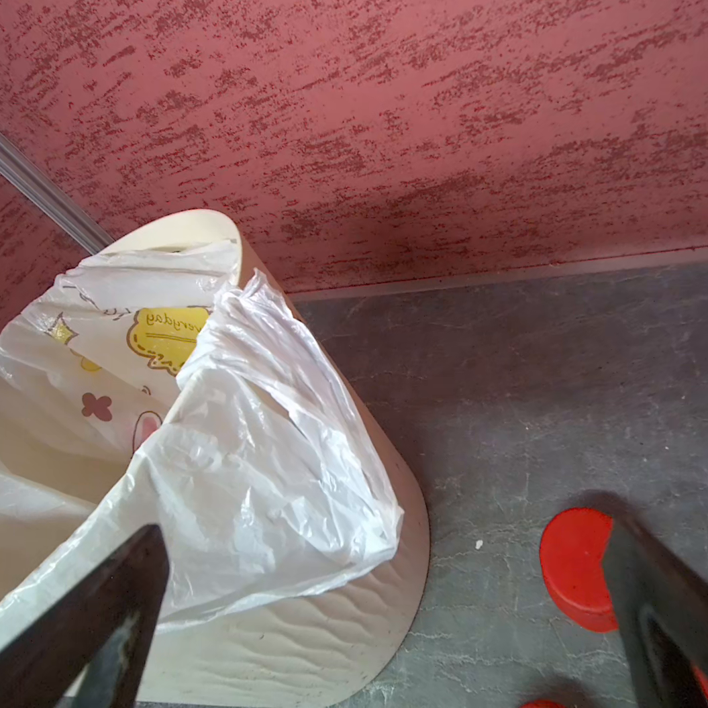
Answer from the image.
Measured against the white bag at (257, 477), the red cap at (574, 538) falls to the right in the image.
toward the white bag at (257, 477), the camera-relative depth direction for the red cap at (574, 538): closer
